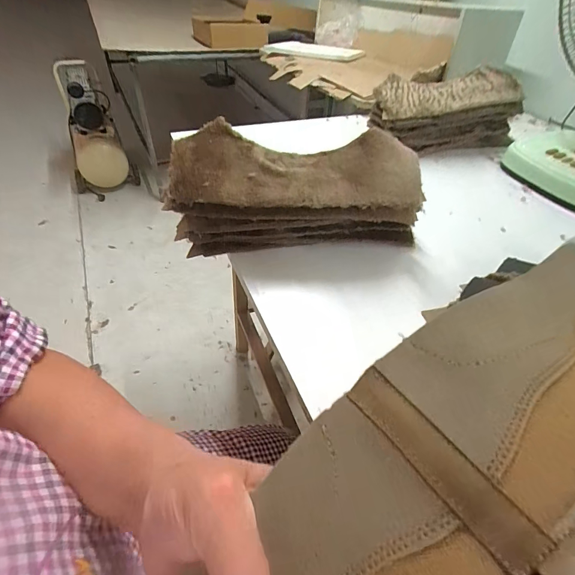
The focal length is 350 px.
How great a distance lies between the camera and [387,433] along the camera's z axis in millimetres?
154

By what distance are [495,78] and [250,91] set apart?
184.9cm

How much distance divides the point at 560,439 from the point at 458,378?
43 millimetres

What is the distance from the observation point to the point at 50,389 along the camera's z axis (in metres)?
0.26

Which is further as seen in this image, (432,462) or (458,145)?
(458,145)

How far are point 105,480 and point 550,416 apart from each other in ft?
0.77

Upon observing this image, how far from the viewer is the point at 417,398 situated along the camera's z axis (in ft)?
0.53

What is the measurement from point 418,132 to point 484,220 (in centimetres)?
26.2

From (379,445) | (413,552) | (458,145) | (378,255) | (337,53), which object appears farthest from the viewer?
(337,53)

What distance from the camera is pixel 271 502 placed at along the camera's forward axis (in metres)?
0.15

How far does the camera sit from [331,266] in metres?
0.57

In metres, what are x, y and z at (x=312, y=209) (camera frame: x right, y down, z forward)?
(0.034, -0.103, 0.463)

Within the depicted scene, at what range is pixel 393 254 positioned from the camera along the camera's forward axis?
56.5cm

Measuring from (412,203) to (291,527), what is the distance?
1.439 ft

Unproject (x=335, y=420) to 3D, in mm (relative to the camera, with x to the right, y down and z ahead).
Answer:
(23, 63, 166)

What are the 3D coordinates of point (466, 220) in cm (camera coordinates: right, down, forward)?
(32.4, -12.1, 63.5)

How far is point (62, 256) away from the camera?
4.918 ft

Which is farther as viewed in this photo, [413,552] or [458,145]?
[458,145]

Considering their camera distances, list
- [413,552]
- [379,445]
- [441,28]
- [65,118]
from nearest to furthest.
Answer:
1. [413,552]
2. [379,445]
3. [441,28]
4. [65,118]

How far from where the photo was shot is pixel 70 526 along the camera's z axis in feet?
0.67

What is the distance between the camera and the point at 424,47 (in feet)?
3.91

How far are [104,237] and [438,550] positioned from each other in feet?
5.79

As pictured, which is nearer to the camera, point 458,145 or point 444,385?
point 444,385
